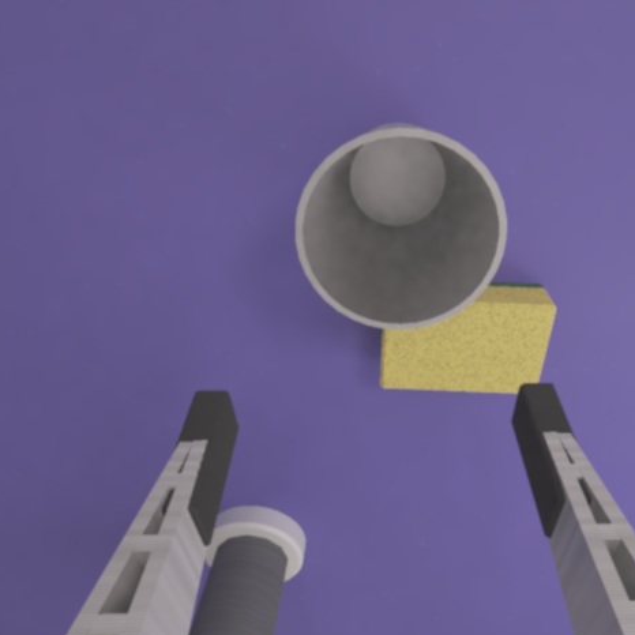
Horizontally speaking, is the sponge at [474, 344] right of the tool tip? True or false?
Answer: true
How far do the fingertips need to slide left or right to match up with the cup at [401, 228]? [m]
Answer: right by 0.019m
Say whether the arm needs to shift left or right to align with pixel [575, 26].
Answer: right
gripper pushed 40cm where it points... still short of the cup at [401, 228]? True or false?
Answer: false
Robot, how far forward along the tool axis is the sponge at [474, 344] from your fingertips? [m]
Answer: 0.140m
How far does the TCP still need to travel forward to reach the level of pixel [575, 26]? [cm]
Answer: 19.4cm
